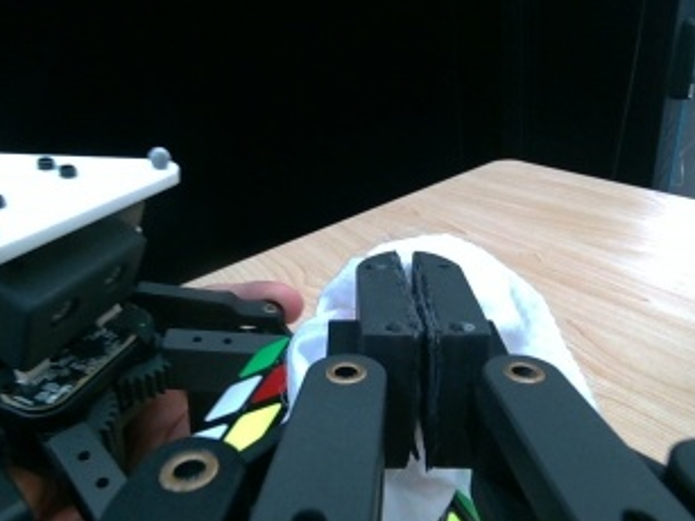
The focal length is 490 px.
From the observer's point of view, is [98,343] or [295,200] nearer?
[98,343]

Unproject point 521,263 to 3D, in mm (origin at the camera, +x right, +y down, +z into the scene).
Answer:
(148, 3, 412)

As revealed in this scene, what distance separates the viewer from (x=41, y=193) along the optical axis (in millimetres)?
120

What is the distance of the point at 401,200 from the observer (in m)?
0.576

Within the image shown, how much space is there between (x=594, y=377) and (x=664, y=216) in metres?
0.242

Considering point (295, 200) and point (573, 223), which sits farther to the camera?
point (295, 200)

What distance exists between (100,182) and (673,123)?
1.532m

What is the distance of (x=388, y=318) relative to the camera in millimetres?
81

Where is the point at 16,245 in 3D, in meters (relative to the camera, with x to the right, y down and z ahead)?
(-0.069, -0.003, 0.105)

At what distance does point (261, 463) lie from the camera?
0.208ft

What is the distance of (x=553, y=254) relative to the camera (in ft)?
1.366

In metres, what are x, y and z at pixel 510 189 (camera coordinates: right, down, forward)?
(0.185, -0.081, 0.553)

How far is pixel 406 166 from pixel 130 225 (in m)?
1.234

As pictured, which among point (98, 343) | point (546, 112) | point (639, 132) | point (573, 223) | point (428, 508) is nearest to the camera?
point (428, 508)

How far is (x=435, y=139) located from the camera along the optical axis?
4.491 ft

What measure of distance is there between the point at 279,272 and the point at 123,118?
2.029ft

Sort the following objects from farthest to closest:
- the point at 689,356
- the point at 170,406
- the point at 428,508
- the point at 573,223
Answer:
the point at 573,223 > the point at 689,356 > the point at 170,406 > the point at 428,508

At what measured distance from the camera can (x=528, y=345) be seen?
100 millimetres

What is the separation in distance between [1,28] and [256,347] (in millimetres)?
887

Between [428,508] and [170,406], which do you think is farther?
[170,406]

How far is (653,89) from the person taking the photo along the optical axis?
119.1 centimetres

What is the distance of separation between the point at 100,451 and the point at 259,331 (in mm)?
67

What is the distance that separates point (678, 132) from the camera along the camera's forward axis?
4.421 feet
